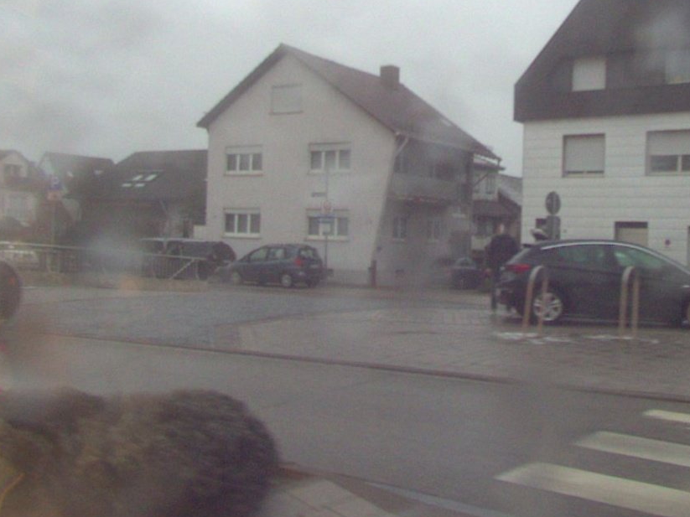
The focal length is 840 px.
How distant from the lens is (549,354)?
10.1m

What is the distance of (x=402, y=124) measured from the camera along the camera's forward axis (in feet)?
118

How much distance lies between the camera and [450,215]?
40.5 m

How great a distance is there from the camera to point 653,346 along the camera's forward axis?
35.8 feet

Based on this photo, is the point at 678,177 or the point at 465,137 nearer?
the point at 678,177

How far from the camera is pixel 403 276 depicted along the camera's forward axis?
36905mm

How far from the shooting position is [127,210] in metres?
59.9

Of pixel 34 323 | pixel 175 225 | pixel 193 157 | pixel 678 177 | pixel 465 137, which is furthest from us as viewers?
pixel 193 157

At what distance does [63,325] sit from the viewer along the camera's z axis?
5.41 meters

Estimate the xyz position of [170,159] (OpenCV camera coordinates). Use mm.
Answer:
(-12797, -7164, 62331)

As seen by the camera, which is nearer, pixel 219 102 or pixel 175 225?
pixel 219 102

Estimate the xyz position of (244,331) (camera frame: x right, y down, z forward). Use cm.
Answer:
(-151, 106, 1290)

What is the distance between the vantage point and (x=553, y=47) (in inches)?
1188

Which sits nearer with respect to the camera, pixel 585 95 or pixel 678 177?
pixel 678 177

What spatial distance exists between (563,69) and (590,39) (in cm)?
144

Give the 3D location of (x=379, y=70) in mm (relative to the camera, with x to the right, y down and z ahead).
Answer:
(1784, -9238, 41778)

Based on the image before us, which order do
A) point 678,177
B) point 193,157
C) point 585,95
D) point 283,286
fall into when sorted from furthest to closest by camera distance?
point 193,157 > point 283,286 > point 585,95 > point 678,177

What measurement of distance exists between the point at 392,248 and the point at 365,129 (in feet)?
17.1

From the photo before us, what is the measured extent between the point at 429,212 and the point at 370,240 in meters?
5.46

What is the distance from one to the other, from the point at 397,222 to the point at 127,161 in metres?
34.2

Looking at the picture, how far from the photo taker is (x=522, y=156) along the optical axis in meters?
31.2

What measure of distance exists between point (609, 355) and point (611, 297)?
3.56 m

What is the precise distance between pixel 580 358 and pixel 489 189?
3817 centimetres
